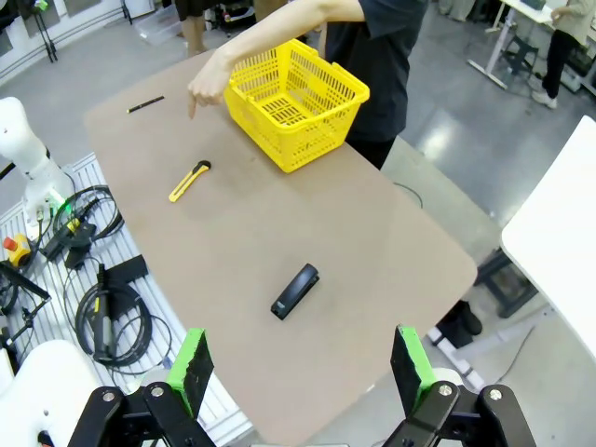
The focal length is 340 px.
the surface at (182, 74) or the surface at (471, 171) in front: the surface at (182, 74)
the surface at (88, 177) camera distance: 100.2 cm
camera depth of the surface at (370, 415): 138.5 cm
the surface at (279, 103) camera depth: 96.1 cm
